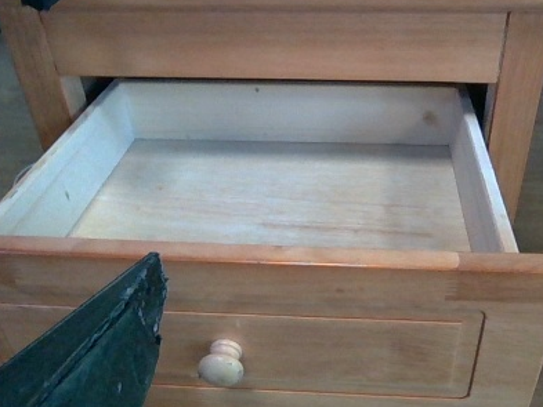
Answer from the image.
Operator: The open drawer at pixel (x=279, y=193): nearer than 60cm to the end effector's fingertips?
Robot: yes
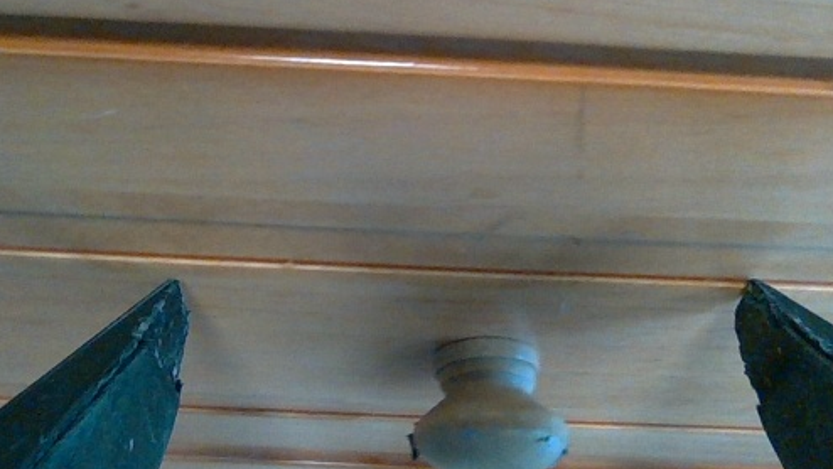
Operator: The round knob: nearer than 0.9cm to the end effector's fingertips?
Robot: no
